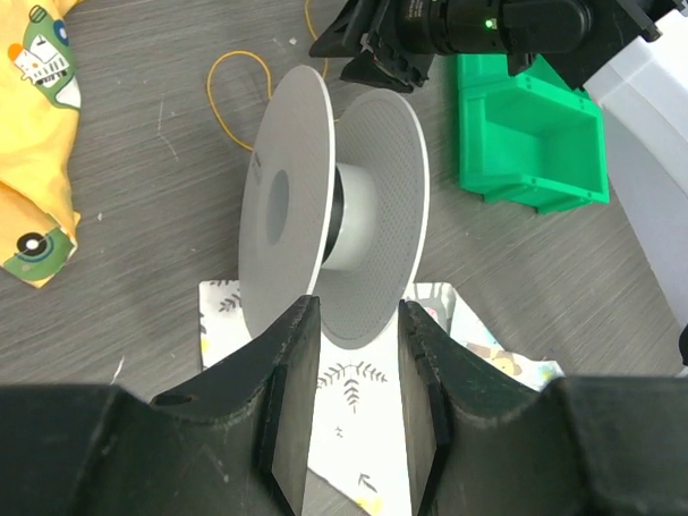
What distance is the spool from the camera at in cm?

33.6 cm

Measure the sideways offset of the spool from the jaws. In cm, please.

0.3 cm to the left

